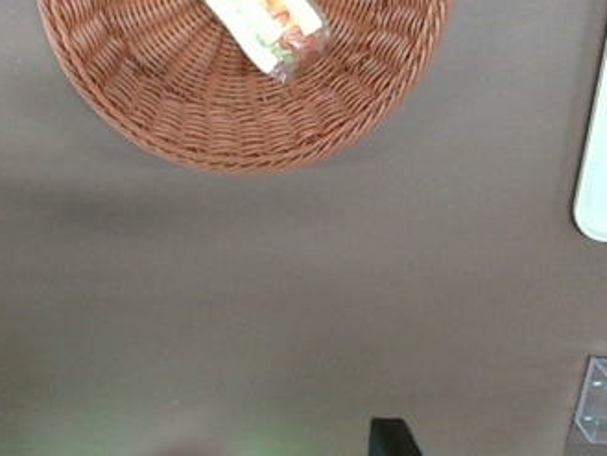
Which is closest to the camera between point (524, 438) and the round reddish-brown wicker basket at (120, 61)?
round reddish-brown wicker basket at (120, 61)
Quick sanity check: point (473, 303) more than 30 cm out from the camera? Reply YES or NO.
YES
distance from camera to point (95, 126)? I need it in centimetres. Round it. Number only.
58
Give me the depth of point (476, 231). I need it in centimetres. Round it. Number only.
66
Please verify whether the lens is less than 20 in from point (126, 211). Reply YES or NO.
NO
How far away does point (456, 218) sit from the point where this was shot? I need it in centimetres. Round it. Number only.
65
